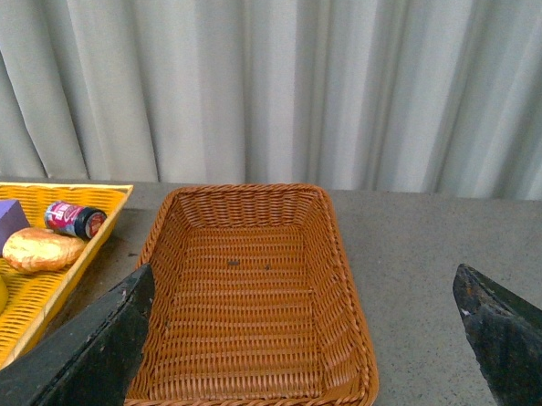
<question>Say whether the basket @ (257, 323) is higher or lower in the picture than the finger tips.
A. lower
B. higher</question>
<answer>A</answer>
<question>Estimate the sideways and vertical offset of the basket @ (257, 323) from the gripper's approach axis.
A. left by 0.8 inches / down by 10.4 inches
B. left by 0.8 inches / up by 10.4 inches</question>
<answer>A</answer>
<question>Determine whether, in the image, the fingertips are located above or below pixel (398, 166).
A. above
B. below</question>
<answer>B</answer>
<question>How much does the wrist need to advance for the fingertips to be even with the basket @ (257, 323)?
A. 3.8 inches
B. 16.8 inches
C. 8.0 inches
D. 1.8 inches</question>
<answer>C</answer>
